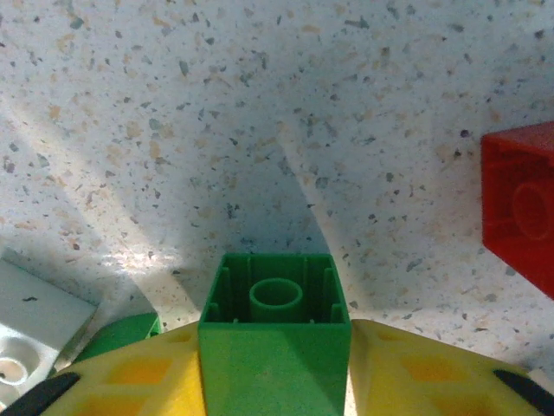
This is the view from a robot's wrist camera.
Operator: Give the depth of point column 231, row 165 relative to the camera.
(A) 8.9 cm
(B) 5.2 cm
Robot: A
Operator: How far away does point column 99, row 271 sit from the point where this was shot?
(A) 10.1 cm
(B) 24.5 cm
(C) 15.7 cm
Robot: A
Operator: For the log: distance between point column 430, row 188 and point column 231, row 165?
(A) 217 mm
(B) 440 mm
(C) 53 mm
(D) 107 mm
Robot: C
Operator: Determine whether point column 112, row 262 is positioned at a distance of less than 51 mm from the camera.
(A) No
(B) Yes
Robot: A
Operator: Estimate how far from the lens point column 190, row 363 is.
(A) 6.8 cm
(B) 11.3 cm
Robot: A
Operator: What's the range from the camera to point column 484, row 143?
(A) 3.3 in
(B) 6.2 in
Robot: A
